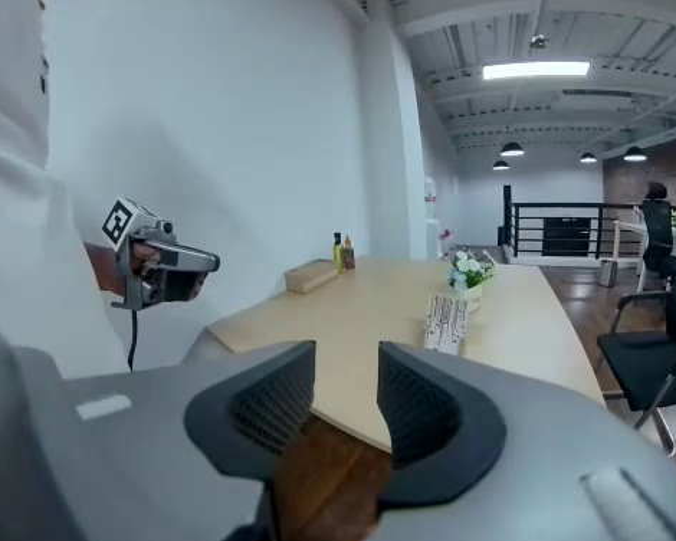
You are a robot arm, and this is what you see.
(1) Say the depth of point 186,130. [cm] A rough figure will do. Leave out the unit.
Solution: 52
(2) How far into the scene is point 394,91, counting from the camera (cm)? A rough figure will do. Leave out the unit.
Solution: 122
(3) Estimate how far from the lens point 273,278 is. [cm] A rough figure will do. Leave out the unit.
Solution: 90
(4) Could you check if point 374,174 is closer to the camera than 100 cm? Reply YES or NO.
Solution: NO
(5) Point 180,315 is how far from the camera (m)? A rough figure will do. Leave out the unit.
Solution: 0.61
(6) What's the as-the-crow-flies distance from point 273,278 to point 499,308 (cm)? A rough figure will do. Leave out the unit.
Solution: 84
